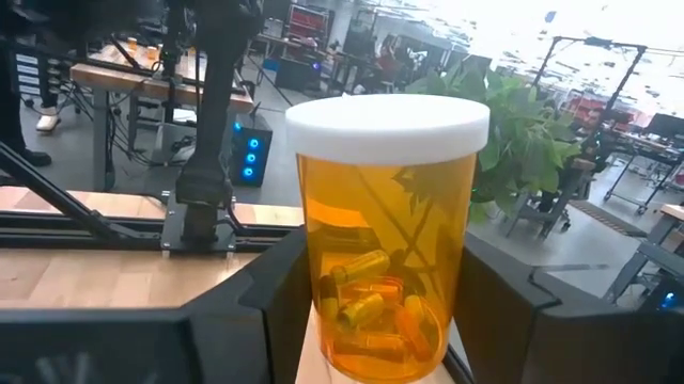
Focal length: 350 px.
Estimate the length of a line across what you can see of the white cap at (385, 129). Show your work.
True size: about 4.3 cm
Endpoints: (286, 129), (487, 129)
Apparent size = 487 - 286 = 201 px
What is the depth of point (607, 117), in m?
3.51
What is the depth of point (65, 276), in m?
0.50
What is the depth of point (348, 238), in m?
0.08
